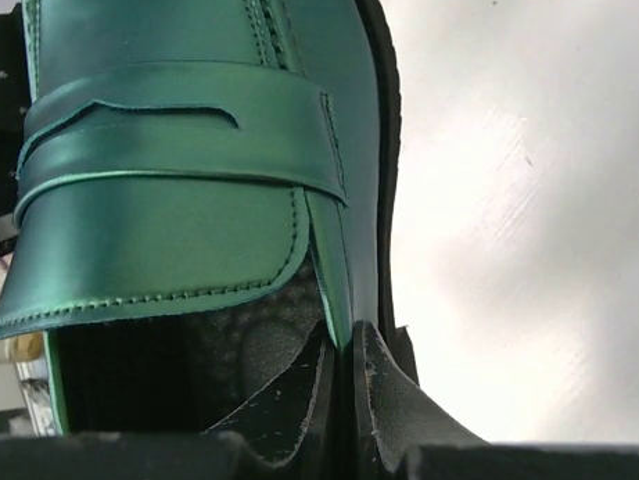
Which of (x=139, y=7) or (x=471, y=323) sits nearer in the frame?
(x=139, y=7)

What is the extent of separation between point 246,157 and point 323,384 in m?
0.052

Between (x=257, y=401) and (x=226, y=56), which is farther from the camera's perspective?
(x=226, y=56)

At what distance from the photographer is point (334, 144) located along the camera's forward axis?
0.134m

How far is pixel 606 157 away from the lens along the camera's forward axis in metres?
0.330

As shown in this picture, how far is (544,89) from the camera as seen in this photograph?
36.5 centimetres

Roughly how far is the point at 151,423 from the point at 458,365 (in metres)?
0.271

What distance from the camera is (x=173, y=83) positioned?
0.122 meters

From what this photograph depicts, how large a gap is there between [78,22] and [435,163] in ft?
1.076

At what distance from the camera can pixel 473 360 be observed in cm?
38.5

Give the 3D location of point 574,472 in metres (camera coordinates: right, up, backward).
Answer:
(0.016, -0.014, -0.031)

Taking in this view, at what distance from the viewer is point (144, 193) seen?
0.377 ft

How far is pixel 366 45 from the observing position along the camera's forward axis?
0.510 ft

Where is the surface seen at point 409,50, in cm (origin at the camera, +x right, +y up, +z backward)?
(7.6, 15.9, -45.5)

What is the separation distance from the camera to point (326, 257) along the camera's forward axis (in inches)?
4.87

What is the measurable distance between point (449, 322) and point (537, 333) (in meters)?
0.069

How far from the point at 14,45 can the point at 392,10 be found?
313mm

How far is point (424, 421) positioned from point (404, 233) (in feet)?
1.205

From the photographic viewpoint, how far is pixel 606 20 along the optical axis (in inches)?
13.30

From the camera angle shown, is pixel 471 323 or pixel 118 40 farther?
pixel 471 323

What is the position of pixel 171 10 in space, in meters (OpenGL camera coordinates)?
(-0.034, 0.053, -0.129)

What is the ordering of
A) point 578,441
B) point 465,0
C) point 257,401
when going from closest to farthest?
point 257,401, point 578,441, point 465,0

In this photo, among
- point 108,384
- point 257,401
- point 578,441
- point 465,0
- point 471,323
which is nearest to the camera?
point 257,401
